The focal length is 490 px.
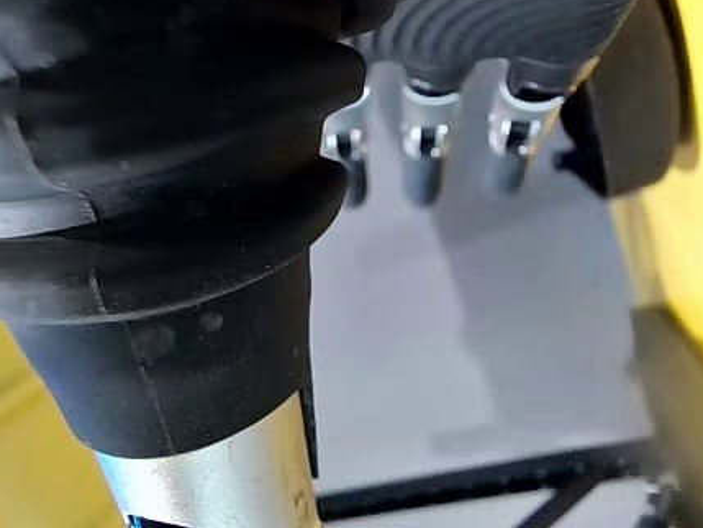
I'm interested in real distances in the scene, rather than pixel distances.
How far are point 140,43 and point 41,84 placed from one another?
1.1 centimetres

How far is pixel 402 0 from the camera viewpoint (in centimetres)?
9.6

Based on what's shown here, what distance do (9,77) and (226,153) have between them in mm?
23

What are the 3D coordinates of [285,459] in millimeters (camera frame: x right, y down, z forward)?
(-13, 40, 101)

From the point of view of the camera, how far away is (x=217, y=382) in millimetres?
86

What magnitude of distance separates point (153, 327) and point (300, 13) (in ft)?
0.164

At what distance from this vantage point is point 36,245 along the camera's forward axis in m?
0.064

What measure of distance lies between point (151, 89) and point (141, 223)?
0.059 feet

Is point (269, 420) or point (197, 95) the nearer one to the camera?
point (197, 95)

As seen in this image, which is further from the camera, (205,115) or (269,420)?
(269,420)

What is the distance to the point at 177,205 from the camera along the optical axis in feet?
0.209

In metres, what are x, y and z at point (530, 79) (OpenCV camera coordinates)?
(0.049, -0.051, 0.136)

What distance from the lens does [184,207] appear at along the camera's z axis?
6.4 cm

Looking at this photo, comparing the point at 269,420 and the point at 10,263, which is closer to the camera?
the point at 10,263

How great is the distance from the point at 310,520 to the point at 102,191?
3.36 inches

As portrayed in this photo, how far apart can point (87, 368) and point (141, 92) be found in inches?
1.93

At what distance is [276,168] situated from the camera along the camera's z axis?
68mm

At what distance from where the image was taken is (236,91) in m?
0.058

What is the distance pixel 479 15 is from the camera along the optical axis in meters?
0.103

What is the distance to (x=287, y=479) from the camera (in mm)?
103

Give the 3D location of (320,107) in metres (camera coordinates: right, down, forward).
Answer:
(-0.004, -0.021, 0.067)
